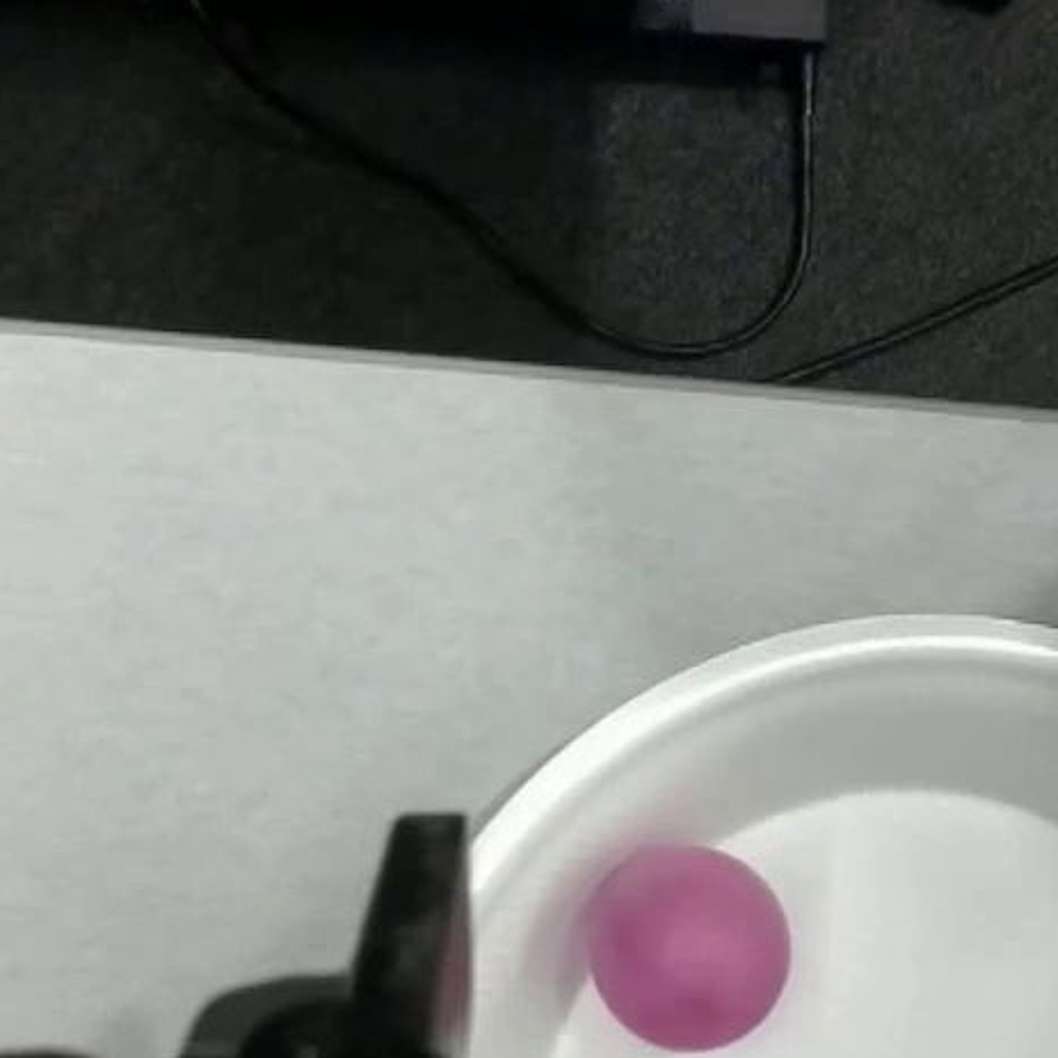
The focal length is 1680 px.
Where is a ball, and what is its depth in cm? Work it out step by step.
Pixel: (691, 947)
Edge pixels: (610, 870), (760, 1020)
Size in the image = √((760 − 610)² + (1020 − 870)²) = 212 px
Physical size ≈ 4.1 cm
Depth = focal length × physical size / size in the image = 1680 × 4.1 / 212 = 32.5 cm
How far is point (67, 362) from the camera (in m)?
0.333
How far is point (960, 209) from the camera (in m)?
1.089
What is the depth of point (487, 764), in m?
0.345
